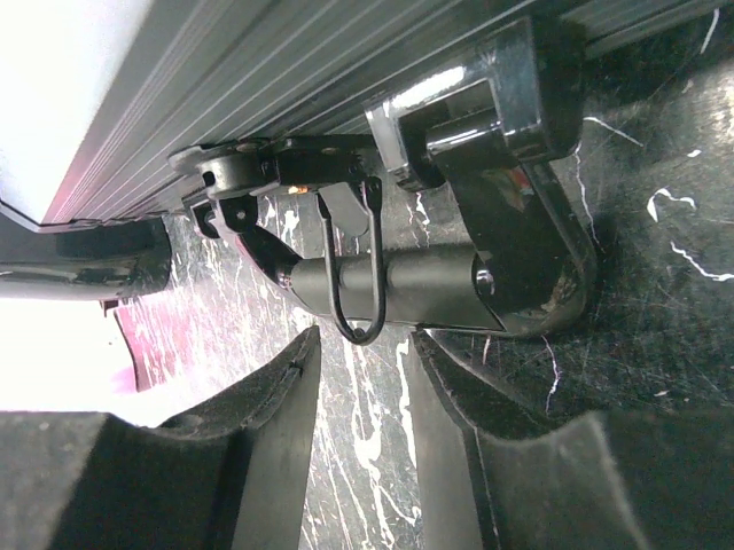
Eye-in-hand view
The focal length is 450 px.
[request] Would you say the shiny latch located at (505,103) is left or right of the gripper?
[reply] For the shiny latch located at (505,103), it's right.
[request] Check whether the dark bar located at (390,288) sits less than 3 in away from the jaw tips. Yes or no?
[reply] yes
